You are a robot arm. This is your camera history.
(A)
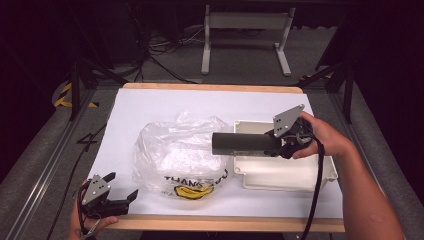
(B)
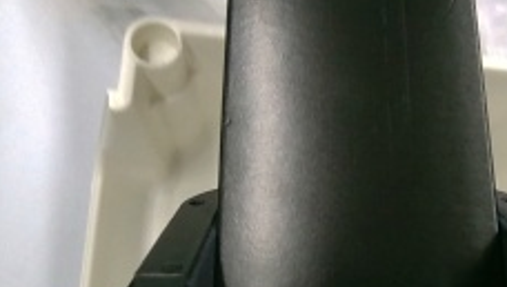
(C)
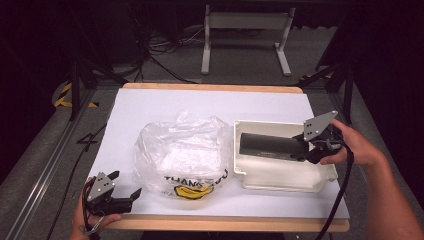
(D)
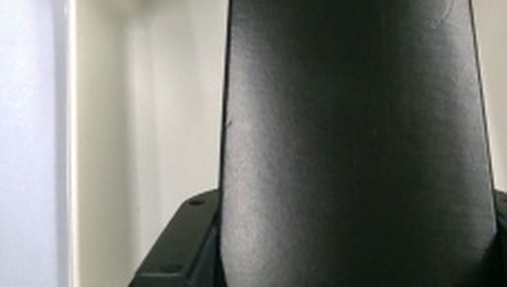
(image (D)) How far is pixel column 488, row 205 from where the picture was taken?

3.2in or so.

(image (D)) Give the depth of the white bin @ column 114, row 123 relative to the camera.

The camera is 8.9in from the white bin @ column 114, row 123.

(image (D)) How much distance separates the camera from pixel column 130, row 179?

8.8in, roughly.

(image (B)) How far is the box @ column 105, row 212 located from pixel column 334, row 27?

About 5.8in, straight-line.

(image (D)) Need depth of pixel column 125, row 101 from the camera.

9.2in, roughly.

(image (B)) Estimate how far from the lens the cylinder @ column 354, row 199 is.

Around 3.3in.

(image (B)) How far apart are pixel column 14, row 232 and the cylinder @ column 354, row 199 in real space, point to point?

Roughly 7.6in in a straight line.

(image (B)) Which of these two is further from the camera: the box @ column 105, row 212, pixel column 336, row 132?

The farther one is the box @ column 105, row 212.

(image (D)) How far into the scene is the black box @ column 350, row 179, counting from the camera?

Roughly 3.4in from the viewpoint.

